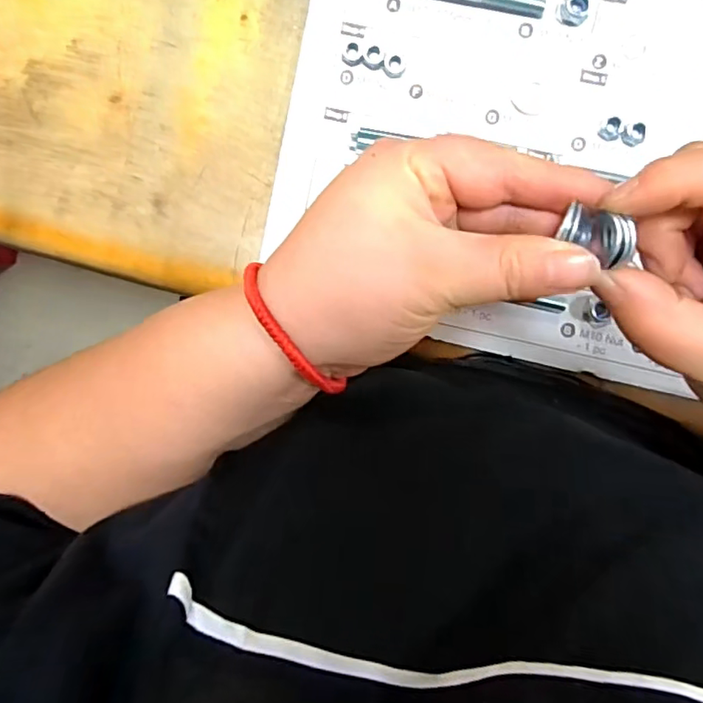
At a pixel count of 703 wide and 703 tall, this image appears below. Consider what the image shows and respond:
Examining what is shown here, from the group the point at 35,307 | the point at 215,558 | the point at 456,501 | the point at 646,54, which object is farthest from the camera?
the point at 35,307

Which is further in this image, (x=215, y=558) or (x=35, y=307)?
(x=35, y=307)

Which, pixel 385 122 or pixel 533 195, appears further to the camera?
pixel 385 122

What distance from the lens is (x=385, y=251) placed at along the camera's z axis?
0.178 meters

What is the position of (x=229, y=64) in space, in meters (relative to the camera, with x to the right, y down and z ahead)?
(-0.075, -0.178, 0.318)

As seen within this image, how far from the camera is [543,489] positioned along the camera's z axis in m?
0.215

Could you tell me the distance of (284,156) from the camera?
1.066ft

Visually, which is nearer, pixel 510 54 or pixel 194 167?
pixel 510 54

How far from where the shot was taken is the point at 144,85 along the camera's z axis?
32.5 centimetres

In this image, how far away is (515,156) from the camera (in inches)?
7.19

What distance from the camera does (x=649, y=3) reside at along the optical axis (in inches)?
11.45

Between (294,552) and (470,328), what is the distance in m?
0.196

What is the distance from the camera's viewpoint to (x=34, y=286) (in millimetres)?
1160

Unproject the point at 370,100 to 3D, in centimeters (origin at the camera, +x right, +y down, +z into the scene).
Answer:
(1.2, -15.2, 31.2)

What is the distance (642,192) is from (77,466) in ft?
0.778

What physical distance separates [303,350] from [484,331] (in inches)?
7.07

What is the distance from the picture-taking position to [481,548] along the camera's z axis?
19.7 centimetres

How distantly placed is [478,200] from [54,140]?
11.49 inches

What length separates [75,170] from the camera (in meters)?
0.341

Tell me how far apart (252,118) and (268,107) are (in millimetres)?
12

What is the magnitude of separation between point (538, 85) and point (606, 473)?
223mm

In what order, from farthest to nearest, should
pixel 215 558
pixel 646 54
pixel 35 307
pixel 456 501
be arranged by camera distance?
pixel 35 307 → pixel 646 54 → pixel 456 501 → pixel 215 558

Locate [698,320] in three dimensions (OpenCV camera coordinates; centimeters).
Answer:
(11.1, -1.1, 17.4)
